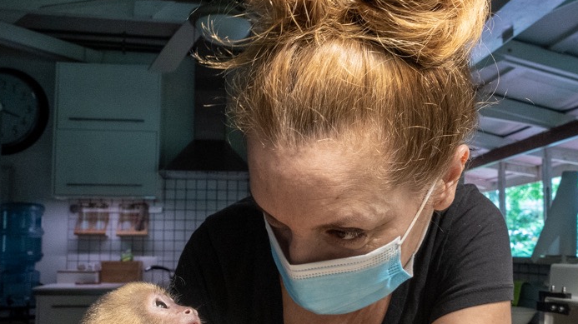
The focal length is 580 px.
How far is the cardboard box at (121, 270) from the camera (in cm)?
462.5
